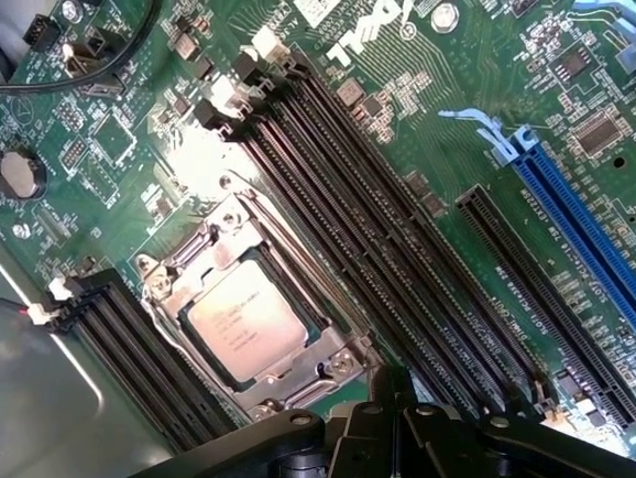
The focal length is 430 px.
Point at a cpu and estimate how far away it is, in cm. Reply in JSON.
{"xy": [245, 322], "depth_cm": 16.9}
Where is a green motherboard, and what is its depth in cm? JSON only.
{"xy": [462, 87], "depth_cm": 13.3}
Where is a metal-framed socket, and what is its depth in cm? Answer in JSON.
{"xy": [331, 358], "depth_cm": 16.4}
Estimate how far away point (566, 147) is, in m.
0.129
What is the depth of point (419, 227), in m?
0.144
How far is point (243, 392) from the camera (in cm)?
18.0
